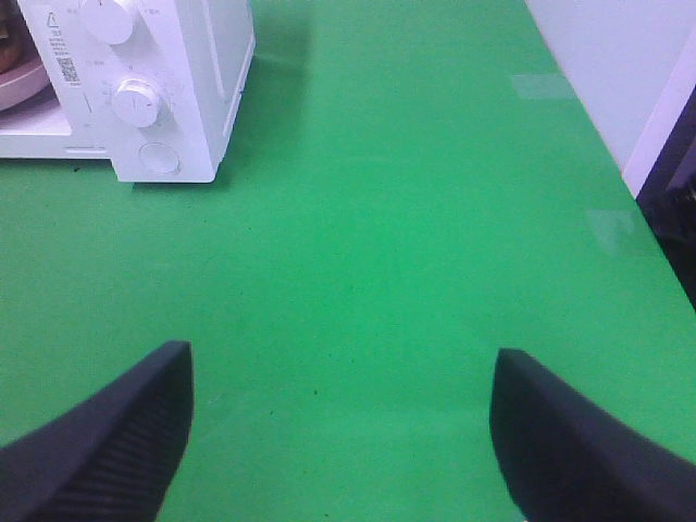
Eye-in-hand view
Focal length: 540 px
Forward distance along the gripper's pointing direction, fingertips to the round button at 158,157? 39.1cm
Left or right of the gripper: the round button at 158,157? left
